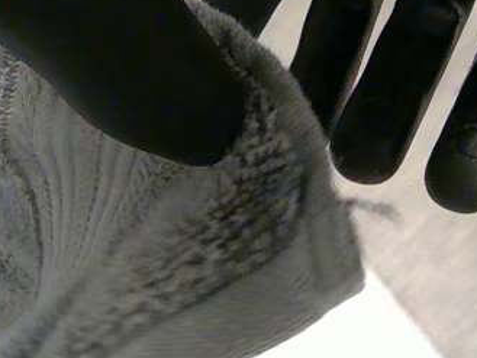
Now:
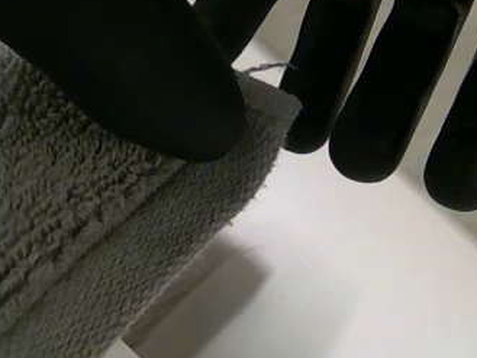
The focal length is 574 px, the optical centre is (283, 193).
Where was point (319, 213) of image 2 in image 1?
[308, 340]
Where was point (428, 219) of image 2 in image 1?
[399, 338]
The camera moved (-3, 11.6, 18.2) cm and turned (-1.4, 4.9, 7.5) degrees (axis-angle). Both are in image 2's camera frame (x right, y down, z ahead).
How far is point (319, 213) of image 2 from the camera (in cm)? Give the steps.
In image 1: (308, 340)
Lens distortion: small
Without the rotation = (308, 340) rotated by (1.4, -4.9, -7.5) degrees = (277, 324)
Disparity in y = 324 - 213 = 111 px
Pixels from centre = 324 - 193 = 131 px
Depth = (focal length × move down - pixels from centre × move ahead) / disparity = (574 × 11.6 - 131 × 18.2) / 111 = (6658.4 - 2384.2) / 111 = 4274.2 / 111 = 38.5 cm
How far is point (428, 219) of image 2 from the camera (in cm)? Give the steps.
In image 1: (399, 338)
Lens distortion: small
Without the rotation = (399, 338) rotated by (1.4, -4.9, -7.5) degrees = (365, 308)
Disparity in y = 308 - 219 = 89 px
Pixels from centre = 308 - 193 = 115 px
Depth = (focal length × move down - pixels from centre × move ahead) / disparity = (574 × 11.6 - 115 × 18.2) / 89 = (6658.4 - 2093) / 89 = 4565.4 / 89 = 51.3 cm
